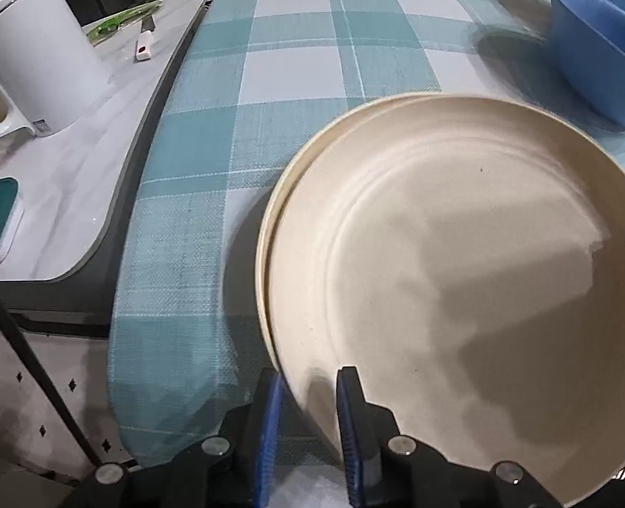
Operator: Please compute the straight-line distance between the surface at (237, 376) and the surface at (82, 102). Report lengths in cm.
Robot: ~44.3 cm
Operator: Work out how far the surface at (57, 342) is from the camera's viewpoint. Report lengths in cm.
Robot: The depth is 60.9 cm.
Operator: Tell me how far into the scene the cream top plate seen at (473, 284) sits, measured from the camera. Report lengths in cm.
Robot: 14.9 cm or so.
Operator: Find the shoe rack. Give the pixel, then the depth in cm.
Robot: No shoe rack in view, so I can't say.
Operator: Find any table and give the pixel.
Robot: (312, 47)
